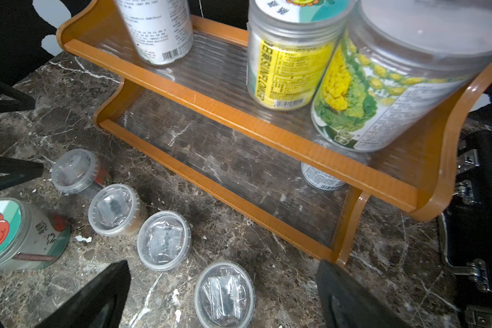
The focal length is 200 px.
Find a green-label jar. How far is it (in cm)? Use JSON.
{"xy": [12, 236], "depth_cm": 24.9}
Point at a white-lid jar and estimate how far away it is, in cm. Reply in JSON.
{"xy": [297, 15], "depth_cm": 14.9}
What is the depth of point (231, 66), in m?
0.256
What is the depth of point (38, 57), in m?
0.571
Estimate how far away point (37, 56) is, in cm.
56.7
